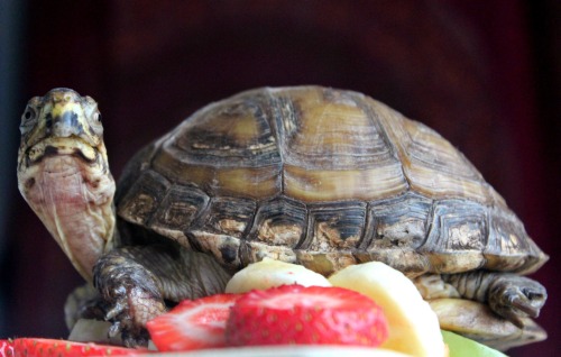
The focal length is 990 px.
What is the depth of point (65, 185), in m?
0.300
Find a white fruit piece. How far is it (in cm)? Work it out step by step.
Pixel: (273, 276)
Edges: (228, 282), (322, 275)
Span in pixels = √((322 − 228)² + (282 − 275)²) = 94 px
Actual span ≈ 2.6 cm
Distance = focal length × actual span ÷ span in pixels = 990 × 2.6 ÷ 94 = 27.4 cm
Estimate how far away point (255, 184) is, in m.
0.309
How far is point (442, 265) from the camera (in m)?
0.311
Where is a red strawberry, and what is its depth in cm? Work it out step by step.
Pixel: (305, 318)
Edges: (230, 318), (385, 318)
Span in pixels = 385 − 230 = 155 px
Actual span ≈ 3.6 cm
Distance = focal length × actual span ÷ span in pixels = 990 × 3.6 ÷ 155 = 23.0 cm
